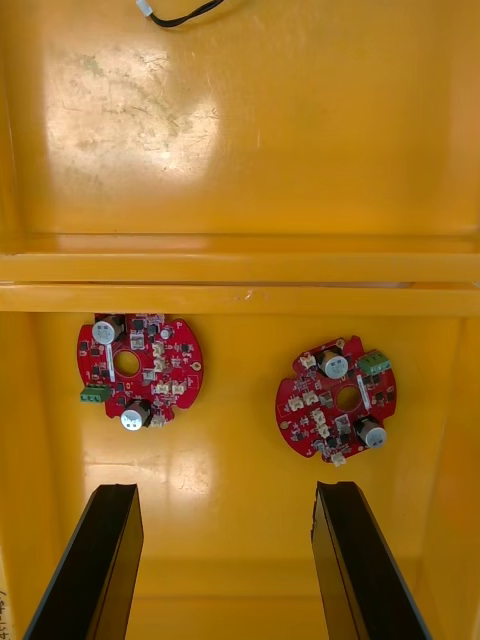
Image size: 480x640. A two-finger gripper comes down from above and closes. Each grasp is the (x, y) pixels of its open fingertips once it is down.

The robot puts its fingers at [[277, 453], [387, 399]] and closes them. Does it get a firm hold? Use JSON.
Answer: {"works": true}

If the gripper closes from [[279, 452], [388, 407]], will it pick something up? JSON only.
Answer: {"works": true}

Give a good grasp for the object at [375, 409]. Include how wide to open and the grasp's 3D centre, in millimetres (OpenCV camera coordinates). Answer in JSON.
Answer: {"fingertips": [[266, 423], [386, 421]], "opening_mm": 88, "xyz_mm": [70, 82, 288]}

